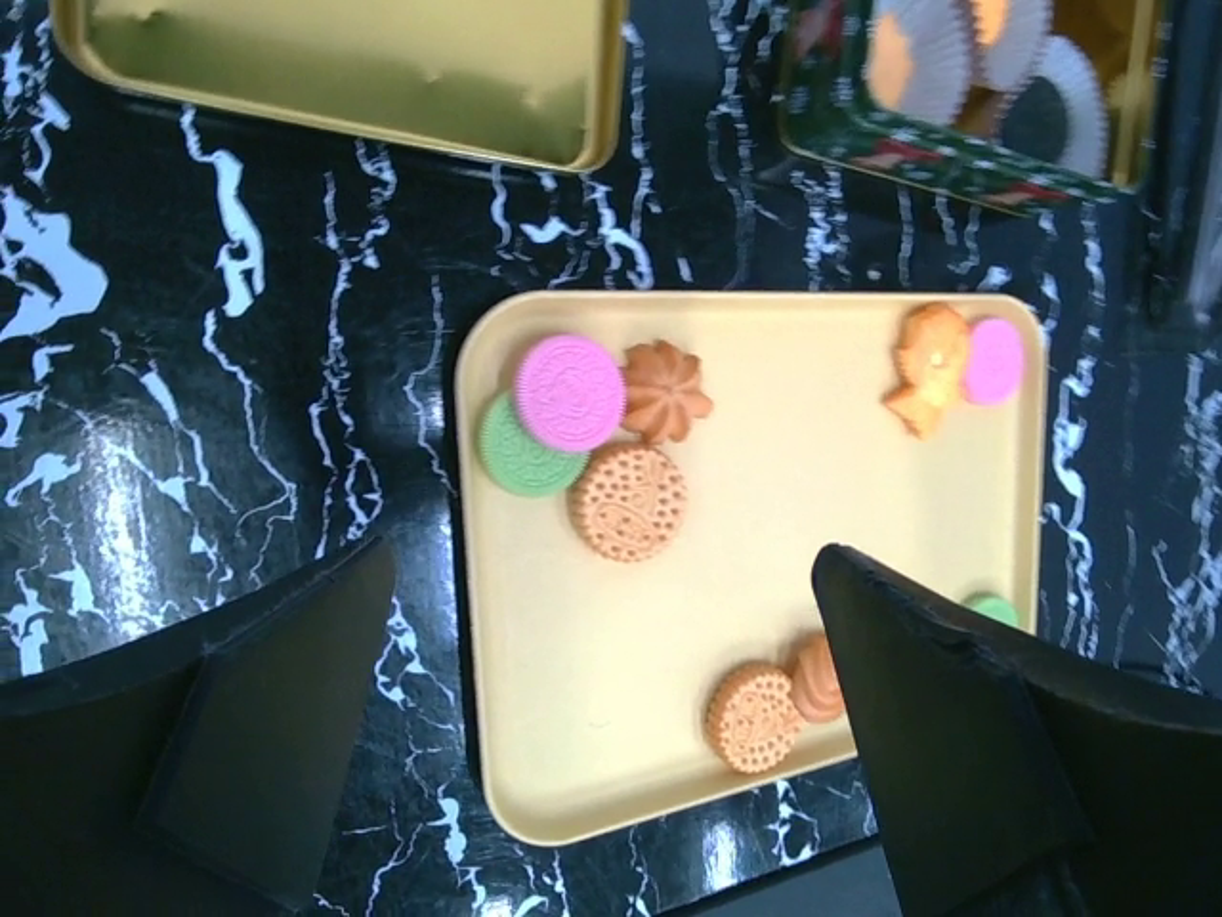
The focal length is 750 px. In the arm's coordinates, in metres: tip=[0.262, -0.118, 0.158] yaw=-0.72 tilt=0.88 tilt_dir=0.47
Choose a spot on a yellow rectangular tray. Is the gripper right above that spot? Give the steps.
Yellow rectangular tray: at (510, 81)
Going straight down, the gripper lands at: (447, 491)
Offset right in the picture ≈ 0.022 m
Offset up in the picture ≈ 0.152 m
Picture right, in the arm's axes = (cos(yaw), sin(yaw)) = (cos(-0.72), sin(-0.72)) = (0.752, -0.659)
Picture up, in the arm's axes = (-sin(yaw), cos(yaw)) = (0.659, 0.752)
Move = offset right * picture right + offset up * picture up = 0.022 * (0.752, -0.659) + 0.152 * (0.659, 0.752) = (0.117, 0.100) m
New position = tip + move = (0.262, -0.118) + (0.117, 0.100) = (0.379, -0.018) m
Length of the move = sqrt(0.117^2 + 0.100^2) = 0.154 m
Lined up (within 0.02 m)? 0.154 >= 0.02, so no
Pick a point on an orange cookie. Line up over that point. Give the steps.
Orange cookie: at (631, 495)
Going straight down, the gripper lands at: (447, 491)
Offset right in the picture ≈ 0.070 m
Offset up in the picture ≈ -0.002 m
Picture right, in the arm's axes = (cos(yaw), sin(yaw)) = (cos(-0.72), sin(-0.72)) = (0.752, -0.659)
Picture up, in the arm's axes = (-sin(yaw), cos(yaw)) = (0.659, 0.752)
Move = offset right * picture right + offset up * picture up = 0.070 * (0.752, -0.659) + (-0.002) * (0.659, 0.752) = (0.051, -0.048) m
New position = tip + move = (0.262, -0.118) + (0.051, -0.048) = (0.313, -0.166) m
Length of the move = sqrt(0.051^2 + (-0.048)^2) = 0.070 m
Lined up already (within 0.02 m)? 0.070 >= 0.02, so no
